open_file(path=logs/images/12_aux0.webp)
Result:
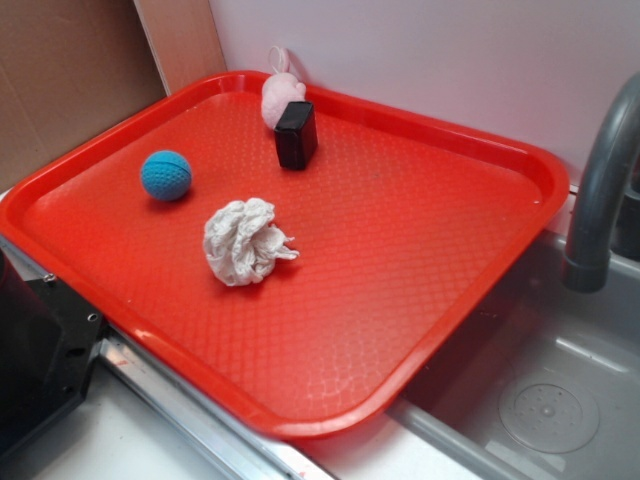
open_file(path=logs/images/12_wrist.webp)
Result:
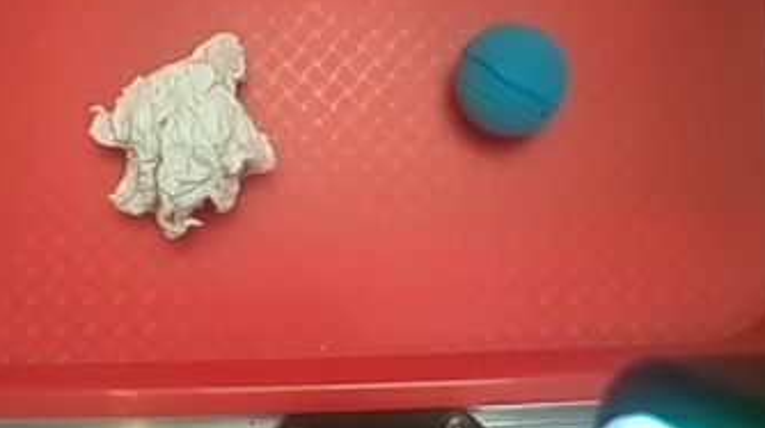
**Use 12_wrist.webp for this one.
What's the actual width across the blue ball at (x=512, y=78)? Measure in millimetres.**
Approximately 38 mm

